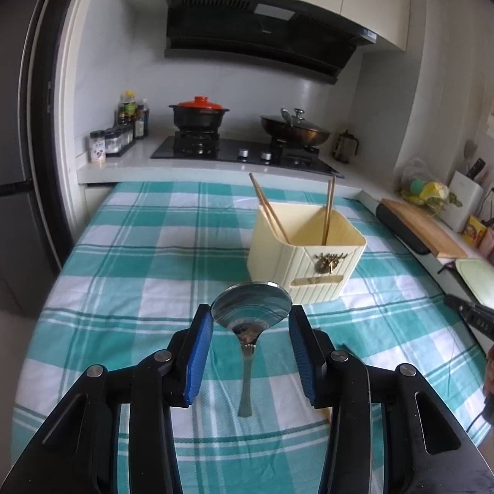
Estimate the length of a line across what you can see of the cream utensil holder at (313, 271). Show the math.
True size ≈ 17.7 cm
Opposite edges: (255, 223), (349, 275)
Size in pixels = sqrt((349 - 255)^2 + (275 - 223)^2) = 107 px
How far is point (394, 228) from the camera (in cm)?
64.9
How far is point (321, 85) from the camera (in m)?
1.038
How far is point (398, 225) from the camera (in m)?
0.633
